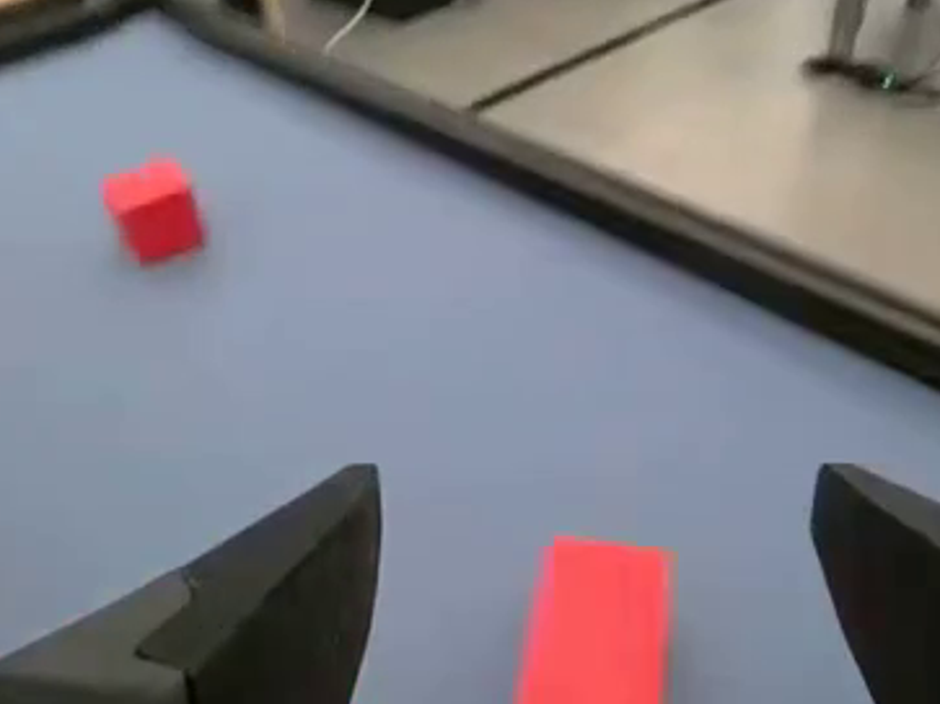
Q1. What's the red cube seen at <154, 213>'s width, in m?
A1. 0.033 m, roughly.

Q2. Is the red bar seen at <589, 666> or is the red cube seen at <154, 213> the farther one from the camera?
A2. The red cube is more distant.

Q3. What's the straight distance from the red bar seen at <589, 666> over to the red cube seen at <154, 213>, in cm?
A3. 26.2 cm

